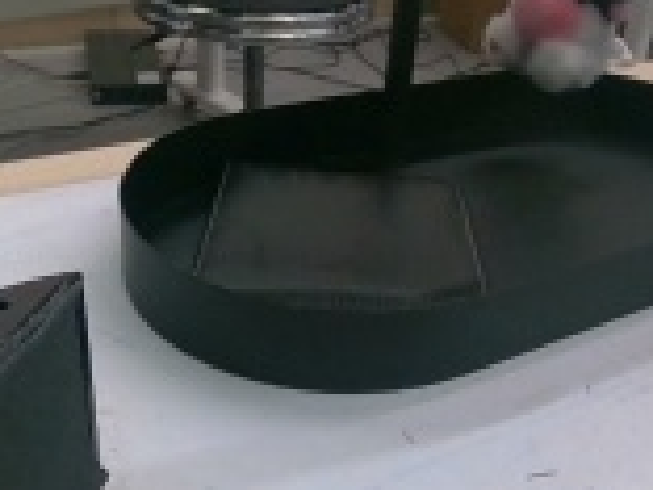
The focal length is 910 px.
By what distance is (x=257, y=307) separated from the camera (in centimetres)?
26.5

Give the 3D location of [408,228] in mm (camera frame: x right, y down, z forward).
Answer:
(32, -6, 358)

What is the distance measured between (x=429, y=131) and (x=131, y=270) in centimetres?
18.4

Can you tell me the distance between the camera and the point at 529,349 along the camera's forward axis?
29.8 centimetres

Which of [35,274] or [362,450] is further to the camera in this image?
[35,274]

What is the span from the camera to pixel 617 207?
15.83 inches

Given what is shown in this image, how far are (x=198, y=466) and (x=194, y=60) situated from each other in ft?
6.992

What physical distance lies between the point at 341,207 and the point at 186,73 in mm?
1901

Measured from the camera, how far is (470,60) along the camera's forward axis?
8.618 ft

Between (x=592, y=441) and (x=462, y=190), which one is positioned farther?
(x=462, y=190)

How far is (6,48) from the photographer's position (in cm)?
244.2

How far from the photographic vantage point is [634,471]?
0.253m

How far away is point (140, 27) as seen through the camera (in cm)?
238.4

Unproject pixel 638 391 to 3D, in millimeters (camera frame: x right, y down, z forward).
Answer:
(100, 47, 285)

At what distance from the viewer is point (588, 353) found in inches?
11.90

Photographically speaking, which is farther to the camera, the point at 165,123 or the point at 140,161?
the point at 165,123

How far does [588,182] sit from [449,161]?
2.53 inches

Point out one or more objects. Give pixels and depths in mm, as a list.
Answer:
- tray (383, 341): 265 mm
